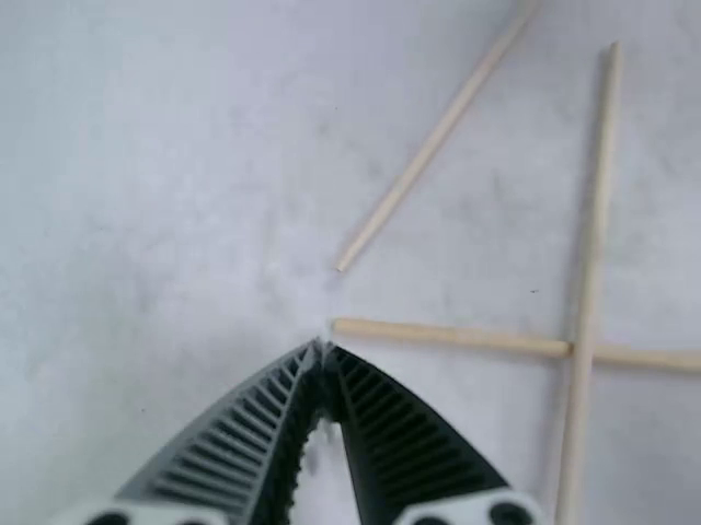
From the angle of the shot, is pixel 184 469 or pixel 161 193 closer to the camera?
pixel 184 469

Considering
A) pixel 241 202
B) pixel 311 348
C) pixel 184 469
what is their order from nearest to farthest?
pixel 184 469, pixel 311 348, pixel 241 202

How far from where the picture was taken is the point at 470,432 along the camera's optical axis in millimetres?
145

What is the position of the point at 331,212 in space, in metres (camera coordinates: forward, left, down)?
(0.164, 0.003, -0.014)

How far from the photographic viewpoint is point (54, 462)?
0.163 m

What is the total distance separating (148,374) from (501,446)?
112mm

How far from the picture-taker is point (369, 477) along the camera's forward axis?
9.2cm

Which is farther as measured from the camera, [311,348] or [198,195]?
[198,195]

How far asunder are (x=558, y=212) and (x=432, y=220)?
0.124 feet

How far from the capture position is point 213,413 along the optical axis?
4.12 inches

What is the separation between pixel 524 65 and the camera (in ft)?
0.536

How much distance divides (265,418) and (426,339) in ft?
0.210

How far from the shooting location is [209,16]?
0.189m

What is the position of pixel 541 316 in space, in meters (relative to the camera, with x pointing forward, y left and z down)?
(0.148, -0.060, 0.018)

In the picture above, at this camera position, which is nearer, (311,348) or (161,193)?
(311,348)

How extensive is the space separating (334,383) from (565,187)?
94mm

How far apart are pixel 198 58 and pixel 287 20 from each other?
3.6 centimetres

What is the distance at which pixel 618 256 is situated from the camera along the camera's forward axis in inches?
5.80

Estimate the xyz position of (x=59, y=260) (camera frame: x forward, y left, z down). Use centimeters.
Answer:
(17.9, 10.0, 0.2)

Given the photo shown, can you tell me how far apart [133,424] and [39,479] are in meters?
0.036

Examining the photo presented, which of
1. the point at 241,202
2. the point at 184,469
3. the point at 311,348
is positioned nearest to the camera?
the point at 184,469

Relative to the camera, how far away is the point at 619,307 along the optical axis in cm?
14.5

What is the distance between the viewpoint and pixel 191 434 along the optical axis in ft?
0.322
